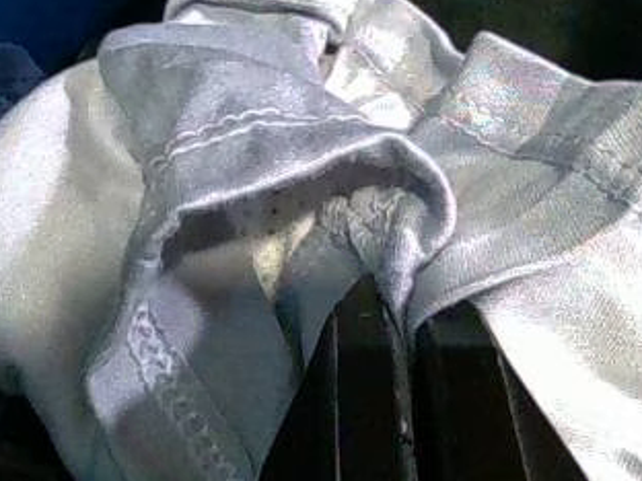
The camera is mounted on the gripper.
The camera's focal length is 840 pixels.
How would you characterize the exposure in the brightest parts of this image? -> Overexposed and washed out
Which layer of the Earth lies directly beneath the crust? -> The mantle
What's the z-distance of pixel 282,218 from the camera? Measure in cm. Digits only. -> 11.7
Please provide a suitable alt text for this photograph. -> Dark gripper jaws hold a fold of pale, stitched cloth.
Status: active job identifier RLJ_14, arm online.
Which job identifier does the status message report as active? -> RLJ_14
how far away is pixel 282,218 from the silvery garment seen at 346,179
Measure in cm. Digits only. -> 1.2
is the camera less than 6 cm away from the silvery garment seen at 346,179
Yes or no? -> no
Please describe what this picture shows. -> The picture shows a close view of crumpled, pale grey fabric with stitched seams, with the dark jaws of a gripper at the bottom edge.
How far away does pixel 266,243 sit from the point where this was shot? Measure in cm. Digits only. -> 11.9
